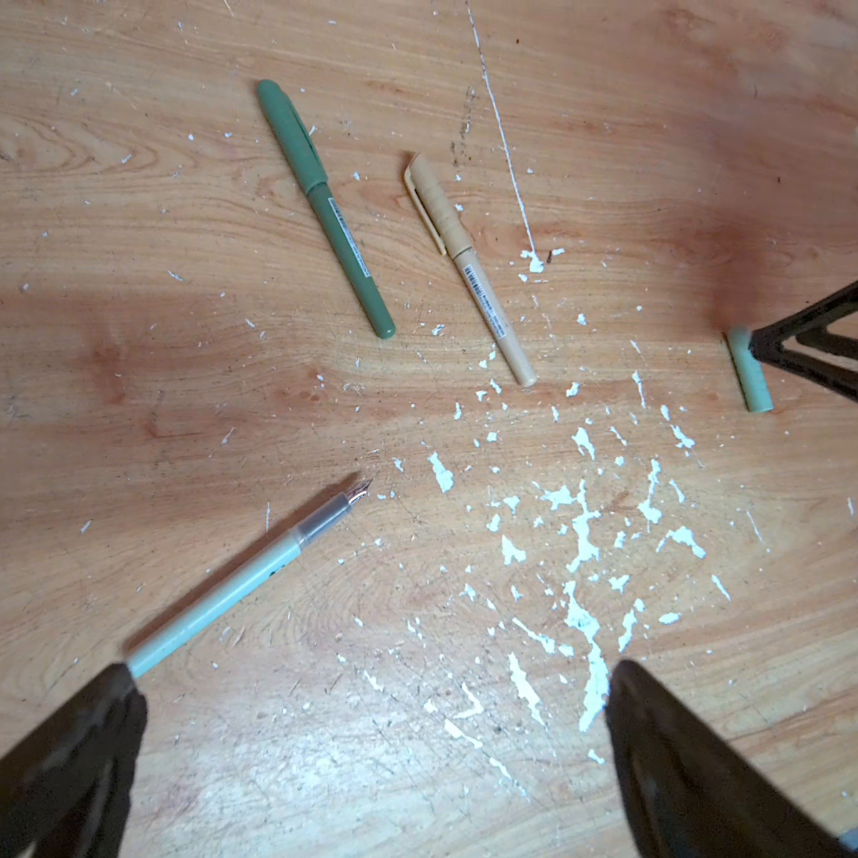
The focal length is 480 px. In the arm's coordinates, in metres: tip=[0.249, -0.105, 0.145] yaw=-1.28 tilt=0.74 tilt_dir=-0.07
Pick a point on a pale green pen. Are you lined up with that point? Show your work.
Pale green pen: at (242, 580)
Where the gripper would land if it went straight down: (270, 596)
Offset right in the picture ≈ -0.013 m
Offset up in the picture ≈ 0.008 m
Picture right, in the arm's axes = (cos(yaw), sin(yaw)) = (cos(-1.28), sin(-1.28)) = (0.287, -0.958)
Picture up, in the arm's axes = (-sin(yaw), cos(yaw)) = (0.958, 0.287)
Move = offset right × picture right + offset up × picture up = -0.013 × (0.287, -0.958) + 0.008 × (0.958, 0.287) = (0.004, 0.015) m
Goal = tip + move = (0.249, -0.105) + (0.004, 0.015) = (0.253, -0.090) m
Distance to move = √(0.004² + 0.015²) = 0.016 m
Lined up (within 0.02 m)? 0.016 < 0.02, so yes
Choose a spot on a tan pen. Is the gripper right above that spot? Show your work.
Tan pen: at (472, 270)
Where the gripper would land if it went straight down: (270, 596)
Offset right in the picture ≈ 0.104 m
Offset up in the picture ≈ 0.161 m
Picture right, in the arm's axes = (cos(yaw), sin(yaw)) = (cos(-1.28), sin(-1.28)) = (0.287, -0.958)
Picture up, in the arm's axes = (-sin(yaw), cos(yaw)) = (0.958, 0.287)
Move = offset right × picture right + offset up × picture up = 0.104 × (0.287, -0.958) + 0.161 × (0.958, 0.287) = (0.184, -0.053) m
Goal = tip + move = (0.249, -0.105) + (0.184, -0.053) = (0.433, -0.158) m
Distance to move = √(0.184² + (-0.053)²) = 0.191 m
Lined up (within 0.02 m)? 0.191 ≥ 0.02, so no
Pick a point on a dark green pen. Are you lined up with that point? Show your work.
Dark green pen: at (322, 208)
Where the gripper would land if it went straight down: (270, 596)
Offset right in the picture ≈ 0.017 m
Offset up in the picture ≈ 0.180 m
Picture right, in the arm's axes = (cos(yaw), sin(yaw)) = (cos(-1.28), sin(-1.28)) = (0.287, -0.958)
Picture up, in the arm's axes = (-sin(yaw), cos(yaw)) = (0.958, 0.287)
Move = offset right × picture right + offset up × picture up = 0.017 × (0.287, -0.958) + 0.180 × (0.958, 0.287) = (0.177, 0.035) m
Goal = tip + move = (0.249, -0.105) + (0.177, 0.035) = (0.426, -0.070) m
Distance to move = √(0.177² + 0.035²) = 0.180 m
Lined up (within 0.02 m)? 0.180 ≥ 0.02, so no
